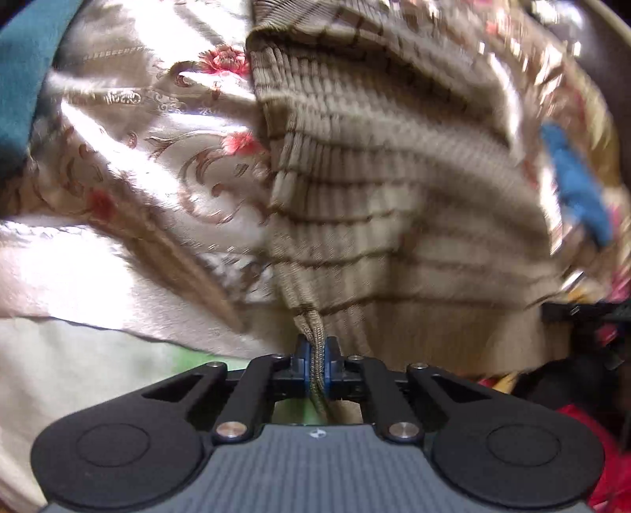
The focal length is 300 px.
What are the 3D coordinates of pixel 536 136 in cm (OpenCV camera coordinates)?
(41.2, -25.9, 39.4)

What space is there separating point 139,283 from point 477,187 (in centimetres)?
27.1

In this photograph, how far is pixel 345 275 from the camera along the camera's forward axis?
17.3cm

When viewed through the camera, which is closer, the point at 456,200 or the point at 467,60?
the point at 456,200

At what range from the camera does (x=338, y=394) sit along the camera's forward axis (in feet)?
0.325

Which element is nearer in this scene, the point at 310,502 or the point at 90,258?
the point at 310,502

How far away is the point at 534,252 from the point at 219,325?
334 millimetres

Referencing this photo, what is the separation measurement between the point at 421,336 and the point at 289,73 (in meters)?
0.221

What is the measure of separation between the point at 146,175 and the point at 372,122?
163mm

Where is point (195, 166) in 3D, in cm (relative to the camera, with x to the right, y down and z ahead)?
(-7.3, -6.4, 15.7)

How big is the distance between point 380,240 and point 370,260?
0.015m

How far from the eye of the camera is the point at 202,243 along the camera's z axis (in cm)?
15.3

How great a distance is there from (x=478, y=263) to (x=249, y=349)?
0.194 meters

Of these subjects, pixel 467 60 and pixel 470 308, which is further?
pixel 467 60

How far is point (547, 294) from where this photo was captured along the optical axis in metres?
0.263

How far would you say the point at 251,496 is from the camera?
0.041 meters

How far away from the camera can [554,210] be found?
30.9 cm

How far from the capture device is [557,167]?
1.397ft

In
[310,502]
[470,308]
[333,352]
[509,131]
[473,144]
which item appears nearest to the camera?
[310,502]

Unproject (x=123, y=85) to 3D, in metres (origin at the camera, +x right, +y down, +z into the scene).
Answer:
(-0.134, -0.130, 0.138)

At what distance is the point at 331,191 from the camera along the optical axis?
18.7cm

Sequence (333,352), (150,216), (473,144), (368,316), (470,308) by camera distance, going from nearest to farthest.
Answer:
(333,352) → (150,216) → (368,316) → (470,308) → (473,144)

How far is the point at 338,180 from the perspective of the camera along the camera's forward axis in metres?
0.189
